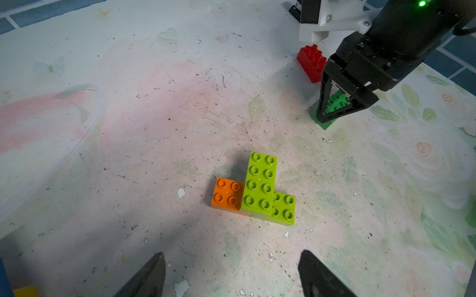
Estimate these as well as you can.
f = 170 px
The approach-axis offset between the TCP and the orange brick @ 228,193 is 8.9 cm.
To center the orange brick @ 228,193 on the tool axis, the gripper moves 0.5 cm left and 3.0 cm down.
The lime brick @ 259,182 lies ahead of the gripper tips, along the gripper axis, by 8.5 cm.
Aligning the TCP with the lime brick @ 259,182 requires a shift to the right.
